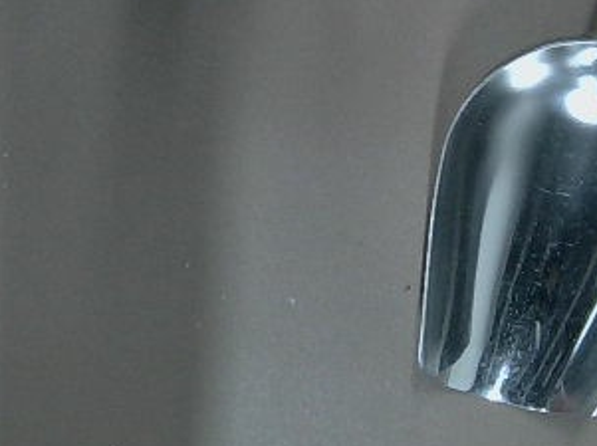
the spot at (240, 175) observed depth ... 36.0 cm.
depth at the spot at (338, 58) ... 35.1 cm.
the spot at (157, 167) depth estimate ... 36.1 cm.
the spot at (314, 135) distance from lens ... 35.6 cm.
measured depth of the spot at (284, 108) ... 35.5 cm.
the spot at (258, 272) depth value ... 36.6 cm.
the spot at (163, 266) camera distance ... 36.7 cm.
